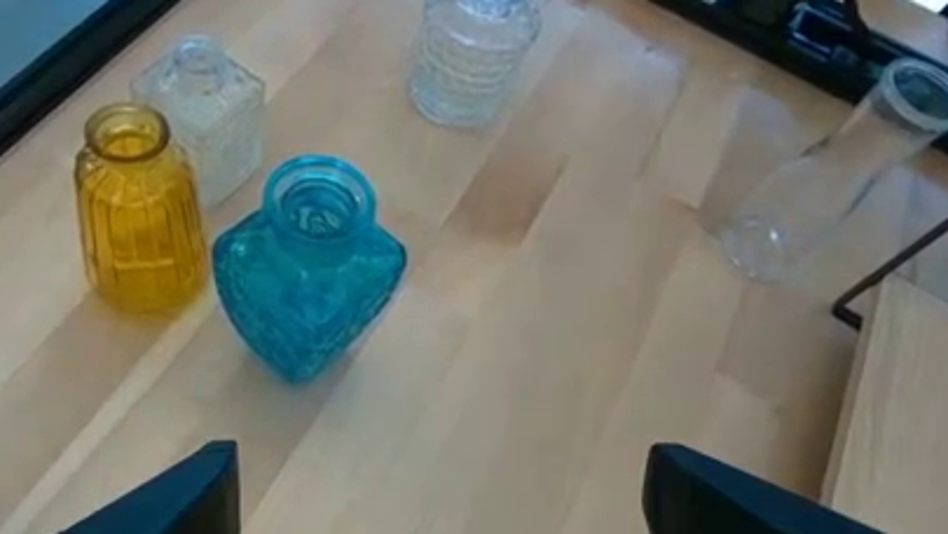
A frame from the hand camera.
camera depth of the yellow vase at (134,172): 0.34 meters.
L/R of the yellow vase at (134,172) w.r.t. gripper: Left.
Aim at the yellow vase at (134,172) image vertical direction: Up.
